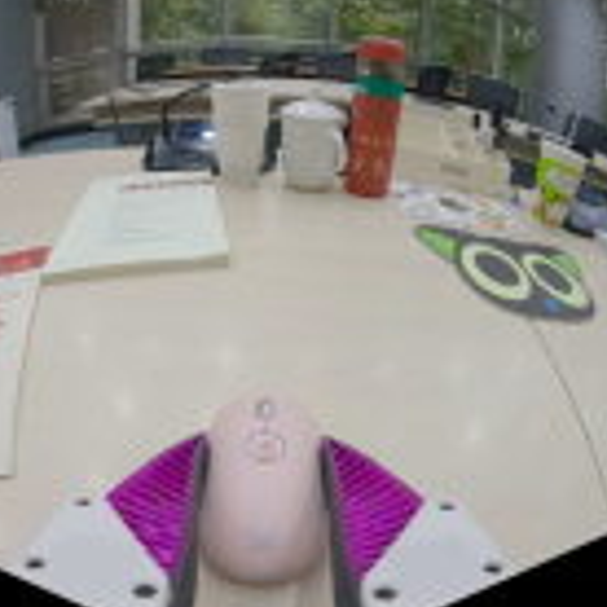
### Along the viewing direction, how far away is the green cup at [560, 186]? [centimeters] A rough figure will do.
~46 cm.

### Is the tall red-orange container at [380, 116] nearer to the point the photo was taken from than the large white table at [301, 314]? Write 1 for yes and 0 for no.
0

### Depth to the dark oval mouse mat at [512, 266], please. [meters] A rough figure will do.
~0.40 m.

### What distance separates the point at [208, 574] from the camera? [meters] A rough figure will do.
~0.14 m.

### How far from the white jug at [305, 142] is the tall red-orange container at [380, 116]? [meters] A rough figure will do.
~0.10 m.

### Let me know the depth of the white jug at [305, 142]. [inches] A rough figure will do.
~18 in.

